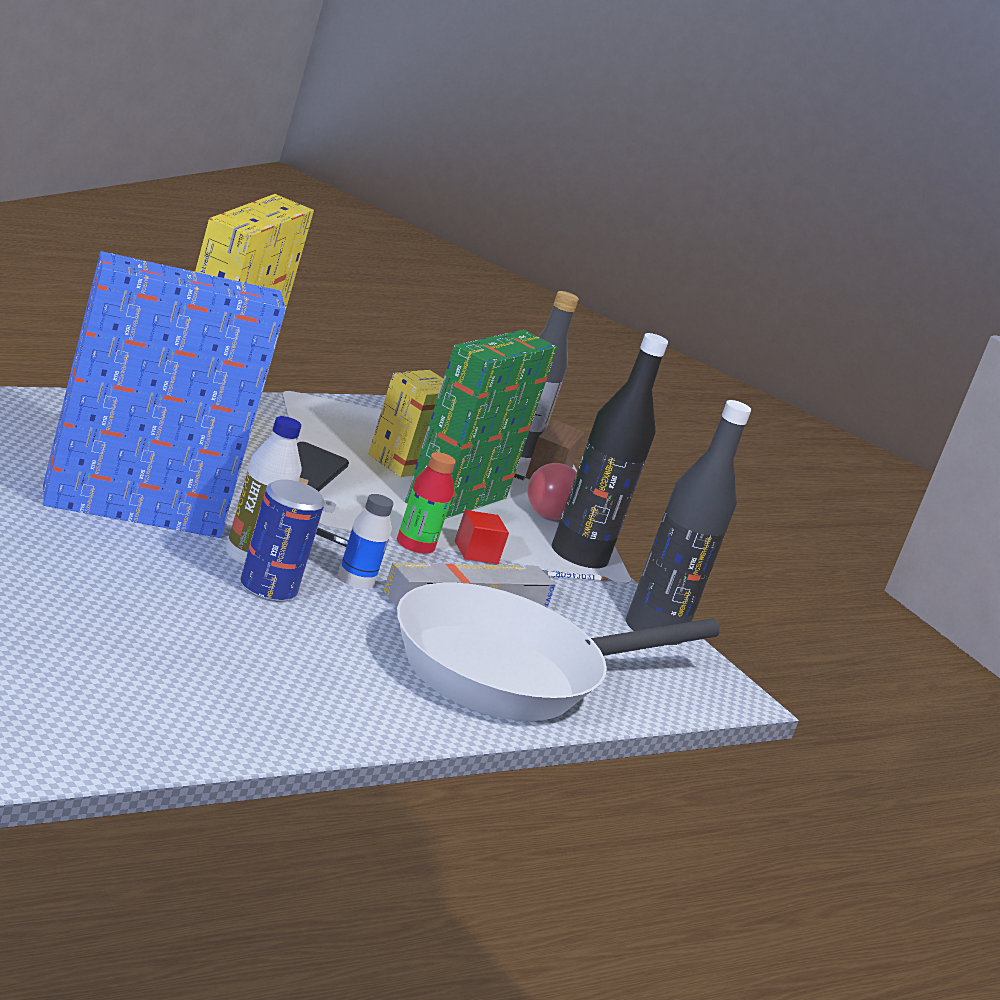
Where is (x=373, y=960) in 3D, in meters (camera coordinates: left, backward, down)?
(0.189, -3.323, 0.688)

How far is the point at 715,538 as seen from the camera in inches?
102.55

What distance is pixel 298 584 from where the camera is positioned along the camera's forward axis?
8.059 ft

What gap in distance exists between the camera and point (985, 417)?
5.012m

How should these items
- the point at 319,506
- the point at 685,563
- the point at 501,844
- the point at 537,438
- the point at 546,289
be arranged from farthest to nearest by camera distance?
the point at 546,289, the point at 501,844, the point at 537,438, the point at 685,563, the point at 319,506

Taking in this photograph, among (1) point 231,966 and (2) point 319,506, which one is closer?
(2) point 319,506

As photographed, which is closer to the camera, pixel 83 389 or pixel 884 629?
pixel 83 389

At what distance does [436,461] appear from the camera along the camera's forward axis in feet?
8.651

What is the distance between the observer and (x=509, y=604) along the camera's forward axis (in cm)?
254.0

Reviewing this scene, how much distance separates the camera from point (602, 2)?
632.4cm

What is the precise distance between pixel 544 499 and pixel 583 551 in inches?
4.28

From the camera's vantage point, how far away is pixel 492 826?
377.0 centimetres

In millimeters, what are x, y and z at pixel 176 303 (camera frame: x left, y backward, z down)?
(351, -2411, -213)

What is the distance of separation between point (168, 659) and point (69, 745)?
0.717 ft

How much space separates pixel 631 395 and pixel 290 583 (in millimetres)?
523

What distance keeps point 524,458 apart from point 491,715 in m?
0.746

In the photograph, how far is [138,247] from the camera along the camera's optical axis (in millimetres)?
5847

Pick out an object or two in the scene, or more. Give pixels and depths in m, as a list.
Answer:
- can [282,540]: 2.413 m
